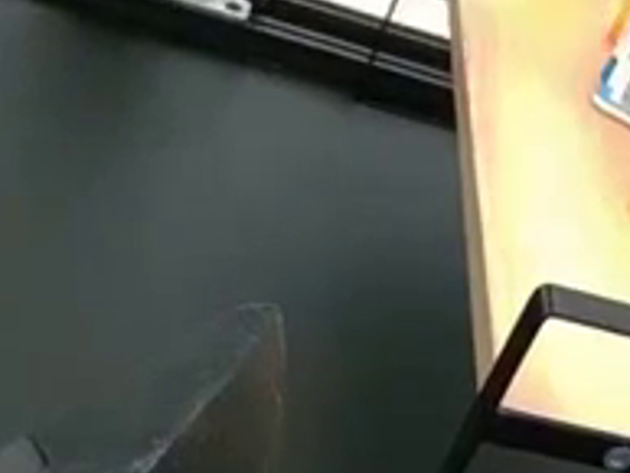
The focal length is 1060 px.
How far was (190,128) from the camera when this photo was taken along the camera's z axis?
1.880 ft

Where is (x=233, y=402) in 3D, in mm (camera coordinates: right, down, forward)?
(-6, 14, 90)

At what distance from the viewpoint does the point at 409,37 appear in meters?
0.686

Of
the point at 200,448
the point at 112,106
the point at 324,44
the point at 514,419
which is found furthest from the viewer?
the point at 324,44

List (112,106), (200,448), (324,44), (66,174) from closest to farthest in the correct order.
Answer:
(200,448), (66,174), (112,106), (324,44)

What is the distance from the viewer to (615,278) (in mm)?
314

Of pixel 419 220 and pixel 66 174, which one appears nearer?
pixel 66 174

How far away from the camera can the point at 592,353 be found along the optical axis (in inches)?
11.04

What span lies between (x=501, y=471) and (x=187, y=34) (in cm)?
33.6

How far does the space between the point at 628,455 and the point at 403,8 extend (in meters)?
0.507

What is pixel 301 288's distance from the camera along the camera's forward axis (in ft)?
1.637

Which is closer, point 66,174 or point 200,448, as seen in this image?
point 200,448

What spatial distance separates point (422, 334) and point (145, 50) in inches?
9.68

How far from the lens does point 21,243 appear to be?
0.469 metres

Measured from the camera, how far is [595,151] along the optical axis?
0.371 metres

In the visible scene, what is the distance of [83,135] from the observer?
0.540 metres

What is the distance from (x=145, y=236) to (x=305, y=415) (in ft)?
0.387

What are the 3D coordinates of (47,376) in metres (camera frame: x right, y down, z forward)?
(-0.099, 0.052, 0.419)

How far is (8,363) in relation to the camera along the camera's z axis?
16.48 inches

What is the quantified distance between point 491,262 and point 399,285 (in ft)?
0.731

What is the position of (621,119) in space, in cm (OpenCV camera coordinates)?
(11.7, -4.5, 38.9)

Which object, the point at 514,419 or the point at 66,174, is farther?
the point at 66,174

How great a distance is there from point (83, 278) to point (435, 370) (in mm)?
160
